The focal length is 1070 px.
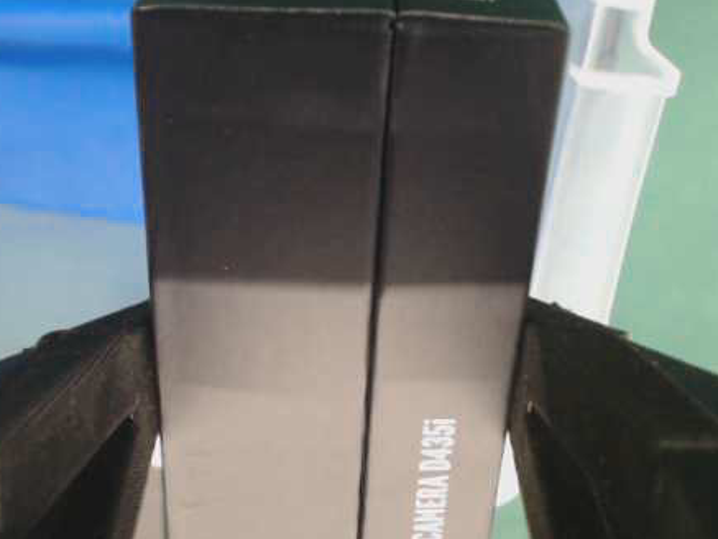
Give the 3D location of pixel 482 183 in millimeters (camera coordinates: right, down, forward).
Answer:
(14, -10, 119)

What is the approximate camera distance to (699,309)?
1.558 feet

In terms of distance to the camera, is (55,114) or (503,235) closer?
(503,235)

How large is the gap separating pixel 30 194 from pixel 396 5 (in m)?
0.346

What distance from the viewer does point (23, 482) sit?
0.102 metres

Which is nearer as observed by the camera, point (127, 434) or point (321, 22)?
point (321, 22)

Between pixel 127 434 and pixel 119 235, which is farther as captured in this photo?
pixel 119 235

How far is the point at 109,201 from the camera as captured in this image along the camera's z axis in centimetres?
42.8

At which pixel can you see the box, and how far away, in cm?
(344, 191), 11.8 cm

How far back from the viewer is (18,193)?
427mm

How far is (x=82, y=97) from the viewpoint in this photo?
40.5cm

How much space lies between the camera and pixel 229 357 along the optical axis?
13.2 cm

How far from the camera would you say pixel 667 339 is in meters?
0.482

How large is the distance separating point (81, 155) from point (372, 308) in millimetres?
312

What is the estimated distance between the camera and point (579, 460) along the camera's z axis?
0.115 m

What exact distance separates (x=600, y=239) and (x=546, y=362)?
0.541 ft

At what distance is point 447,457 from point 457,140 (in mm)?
54

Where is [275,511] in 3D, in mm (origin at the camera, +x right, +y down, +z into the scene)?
(-12, 35, 154)
